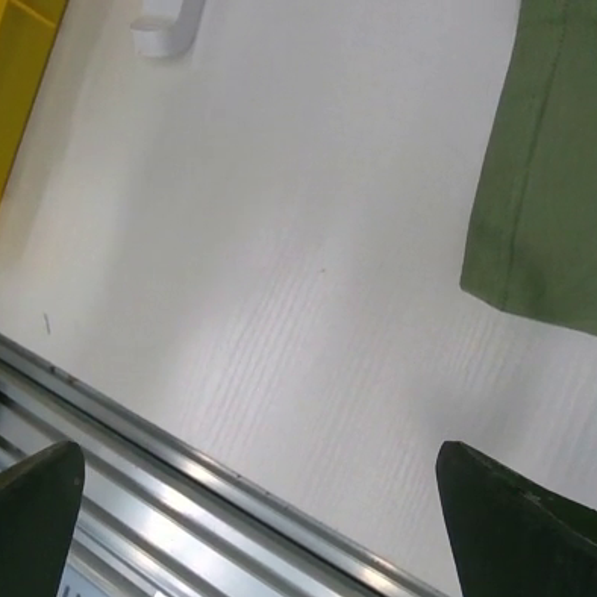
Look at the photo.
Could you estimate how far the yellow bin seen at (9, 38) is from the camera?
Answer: Looks like 15.1 inches.
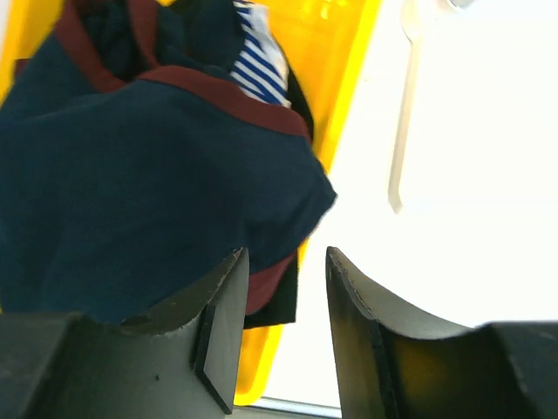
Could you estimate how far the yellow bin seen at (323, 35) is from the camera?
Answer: Looks like 11.9 inches.
